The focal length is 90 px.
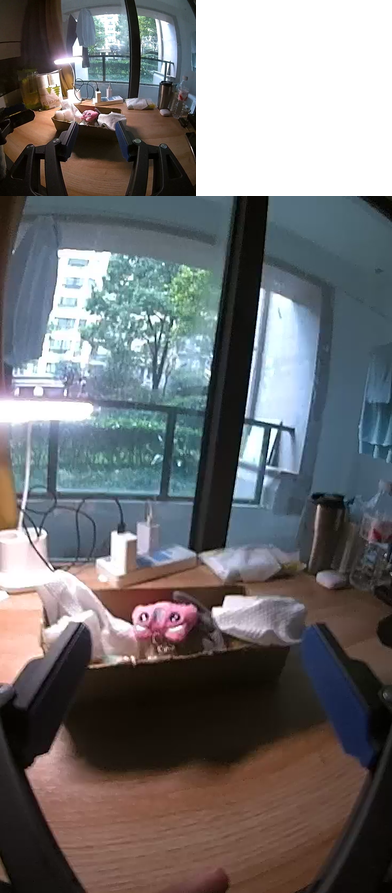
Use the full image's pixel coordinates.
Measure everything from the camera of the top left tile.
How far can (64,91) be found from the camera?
0.675m

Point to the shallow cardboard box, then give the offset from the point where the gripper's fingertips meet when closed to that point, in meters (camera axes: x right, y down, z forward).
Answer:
(88, 129), offset (-0.028, 0.067, 0.162)

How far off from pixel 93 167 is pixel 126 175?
94 mm

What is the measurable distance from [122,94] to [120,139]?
0.690m

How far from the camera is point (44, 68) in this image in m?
0.562

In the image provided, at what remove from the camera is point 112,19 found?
538mm

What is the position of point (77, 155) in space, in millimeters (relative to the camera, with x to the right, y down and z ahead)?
(-63, 180, 245)

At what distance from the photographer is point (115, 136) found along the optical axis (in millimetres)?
285

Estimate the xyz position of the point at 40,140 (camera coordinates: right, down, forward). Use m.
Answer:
(-0.225, 0.166, 0.285)

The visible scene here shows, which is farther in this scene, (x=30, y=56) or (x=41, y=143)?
(x=30, y=56)

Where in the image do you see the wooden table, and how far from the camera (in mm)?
(98,173), 188 mm

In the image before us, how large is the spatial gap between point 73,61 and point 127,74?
1.409 feet

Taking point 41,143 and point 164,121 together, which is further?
point 164,121

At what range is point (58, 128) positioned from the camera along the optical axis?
339mm

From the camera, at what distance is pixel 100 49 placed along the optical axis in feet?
2.167

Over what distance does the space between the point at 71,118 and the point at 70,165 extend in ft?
0.675

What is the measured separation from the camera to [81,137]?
12.62 inches

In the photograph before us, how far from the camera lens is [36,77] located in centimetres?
44.3

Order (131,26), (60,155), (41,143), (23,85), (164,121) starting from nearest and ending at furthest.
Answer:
(60,155) → (41,143) → (164,121) → (23,85) → (131,26)
